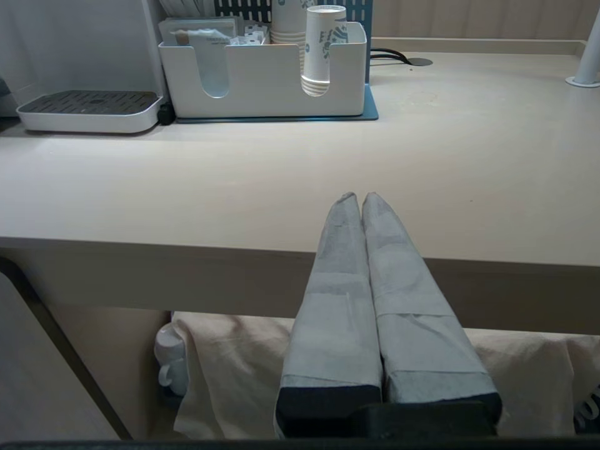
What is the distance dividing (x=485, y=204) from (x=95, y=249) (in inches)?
15.44

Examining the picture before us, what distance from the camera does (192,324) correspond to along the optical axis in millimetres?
703

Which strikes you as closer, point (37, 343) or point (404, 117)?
point (37, 343)

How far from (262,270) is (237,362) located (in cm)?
37.4

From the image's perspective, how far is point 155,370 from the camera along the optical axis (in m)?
0.735

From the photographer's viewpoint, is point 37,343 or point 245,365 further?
point 245,365

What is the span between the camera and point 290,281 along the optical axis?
15.18 inches

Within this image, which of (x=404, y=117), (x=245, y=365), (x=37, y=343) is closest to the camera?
(x=37, y=343)

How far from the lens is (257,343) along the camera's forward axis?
2.267 feet

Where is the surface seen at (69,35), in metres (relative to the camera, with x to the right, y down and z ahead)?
(-0.330, -0.272, 0.603)

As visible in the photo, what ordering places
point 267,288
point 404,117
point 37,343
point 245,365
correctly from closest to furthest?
1. point 267,288
2. point 37,343
3. point 404,117
4. point 245,365

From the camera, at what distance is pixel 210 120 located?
0.608m

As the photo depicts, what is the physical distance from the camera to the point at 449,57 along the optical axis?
2.773ft

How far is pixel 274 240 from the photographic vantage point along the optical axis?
379mm

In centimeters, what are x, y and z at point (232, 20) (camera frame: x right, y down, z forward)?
(-9.2, -28.1, 56.5)

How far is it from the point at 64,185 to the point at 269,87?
0.288 metres

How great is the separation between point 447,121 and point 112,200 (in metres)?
0.456

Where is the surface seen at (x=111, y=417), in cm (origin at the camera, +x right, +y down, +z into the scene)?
(-28.5, 29.2, 62.5)

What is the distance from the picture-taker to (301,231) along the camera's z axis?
0.388m

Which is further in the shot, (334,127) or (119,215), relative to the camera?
(334,127)

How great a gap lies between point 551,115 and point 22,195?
711 mm

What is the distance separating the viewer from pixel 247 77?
1.870 feet

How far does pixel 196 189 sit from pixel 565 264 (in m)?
0.374
